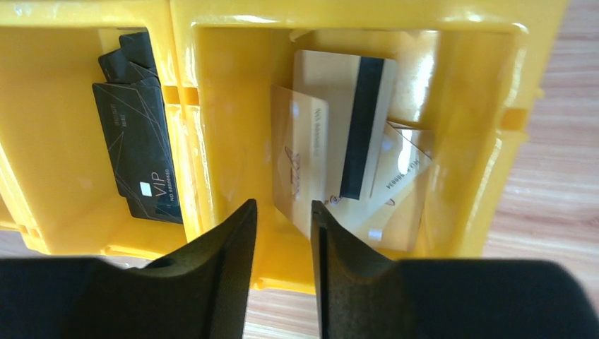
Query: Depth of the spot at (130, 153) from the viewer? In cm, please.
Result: 21.4 cm
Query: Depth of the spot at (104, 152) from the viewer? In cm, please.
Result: 21.7 cm
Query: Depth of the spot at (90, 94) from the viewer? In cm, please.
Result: 19.8 cm
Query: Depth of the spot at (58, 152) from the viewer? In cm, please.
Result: 18.4 cm
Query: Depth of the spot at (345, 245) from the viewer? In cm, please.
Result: 8.9 cm
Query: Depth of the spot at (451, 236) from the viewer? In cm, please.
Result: 12.1 cm
